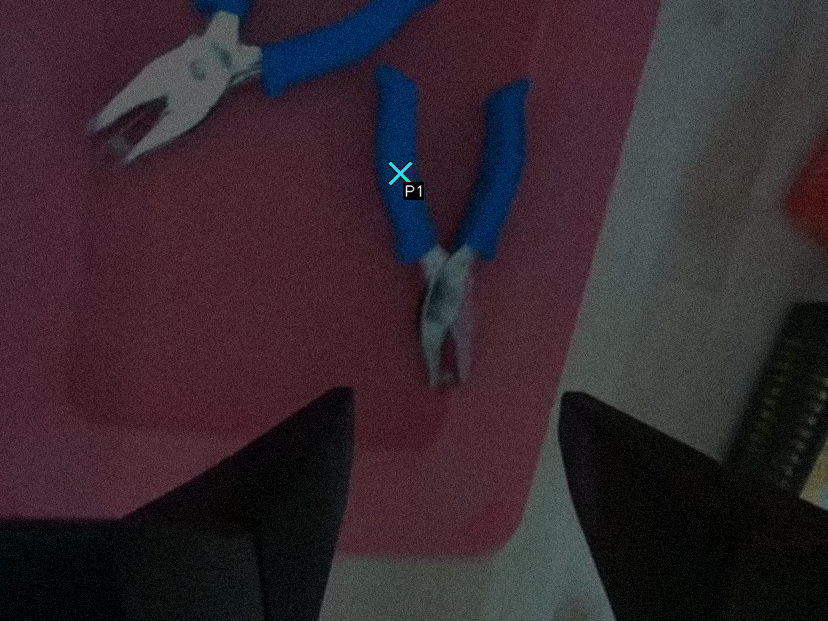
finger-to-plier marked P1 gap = 14 centimetres
